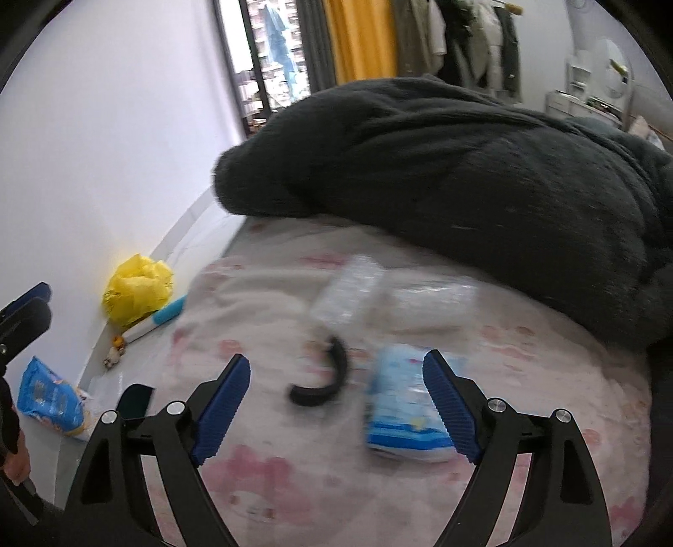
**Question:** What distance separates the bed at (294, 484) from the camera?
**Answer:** Estimated at 11.0 cm.

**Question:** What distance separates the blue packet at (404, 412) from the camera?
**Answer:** Estimated at 12.2 cm.

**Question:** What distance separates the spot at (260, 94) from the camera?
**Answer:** Estimated at 168.0 cm.

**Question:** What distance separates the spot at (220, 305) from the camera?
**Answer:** Estimated at 22.2 cm.

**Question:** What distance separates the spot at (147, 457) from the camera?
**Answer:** Estimated at 12.4 cm.

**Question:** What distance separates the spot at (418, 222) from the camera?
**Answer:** Estimated at 23.3 cm.

